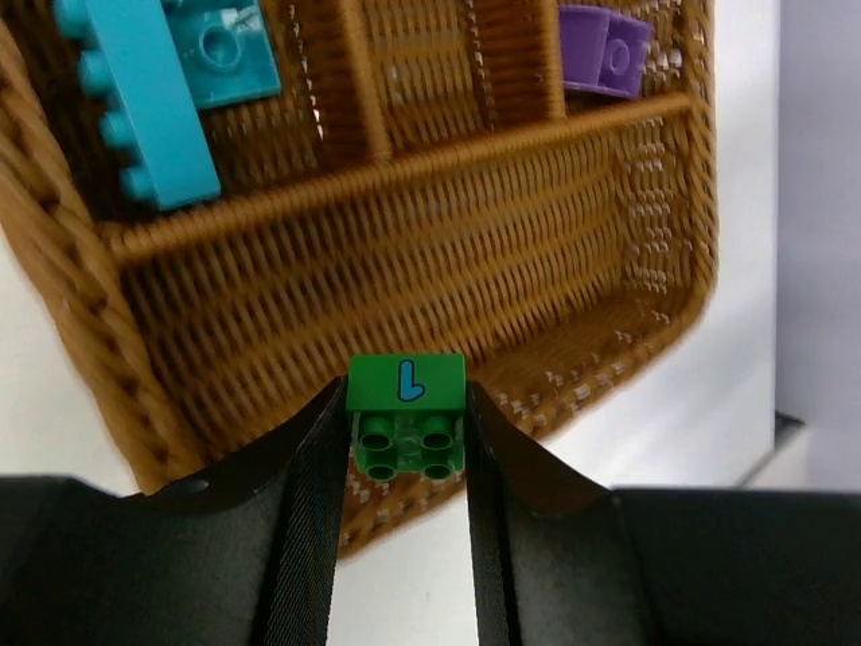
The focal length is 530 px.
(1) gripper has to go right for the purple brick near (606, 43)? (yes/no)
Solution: yes
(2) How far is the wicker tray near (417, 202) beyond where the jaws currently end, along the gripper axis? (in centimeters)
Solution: Close to 11.5 cm.
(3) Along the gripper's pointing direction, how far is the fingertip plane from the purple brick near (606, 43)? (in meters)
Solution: 0.165 m in the pointing direction.
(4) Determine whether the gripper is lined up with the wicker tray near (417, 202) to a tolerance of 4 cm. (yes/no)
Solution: yes
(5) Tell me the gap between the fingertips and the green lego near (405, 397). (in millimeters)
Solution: roughly 16 mm
